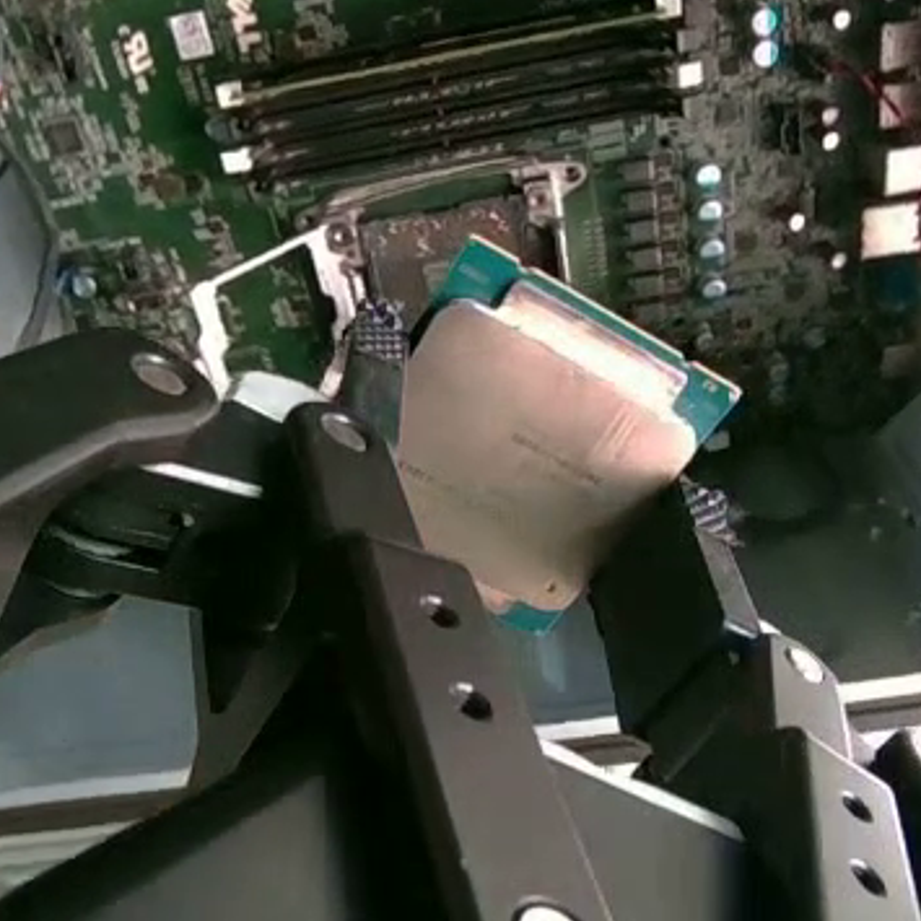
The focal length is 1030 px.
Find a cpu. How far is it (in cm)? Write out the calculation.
Location: (527, 489)
Opposite edges: (402, 374), (632, 509)
Apparent span = sqrt((632 - 402)**2 + (509 - 374)**2) = 267 px
Real span ~ 3.7 cm
Depth = focal length * real span / apparent span = 1030 * 3.7 / 267 = 14.3 cm
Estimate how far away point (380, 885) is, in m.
0.07
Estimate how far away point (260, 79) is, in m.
0.33
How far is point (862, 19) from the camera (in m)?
0.32
